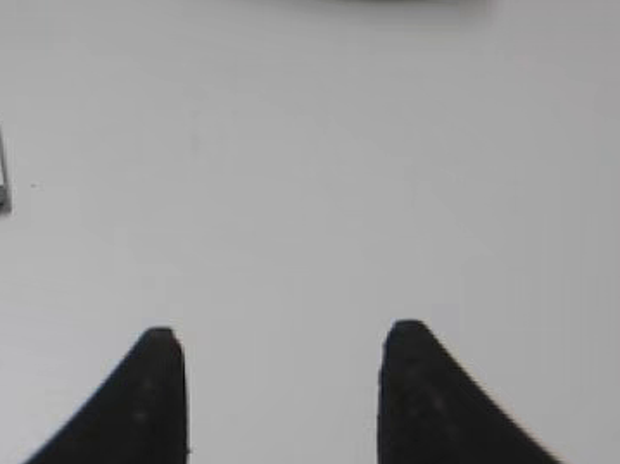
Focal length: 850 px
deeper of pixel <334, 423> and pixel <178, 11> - pixel <178, 11>
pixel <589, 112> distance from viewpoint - 46.7 cm
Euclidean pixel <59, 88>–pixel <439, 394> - 38.9 cm
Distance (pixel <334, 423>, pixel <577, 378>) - 10.9 cm
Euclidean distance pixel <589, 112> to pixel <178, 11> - 23.9 cm
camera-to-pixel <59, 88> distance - 44.5 cm
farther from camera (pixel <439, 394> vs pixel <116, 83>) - pixel <116, 83>
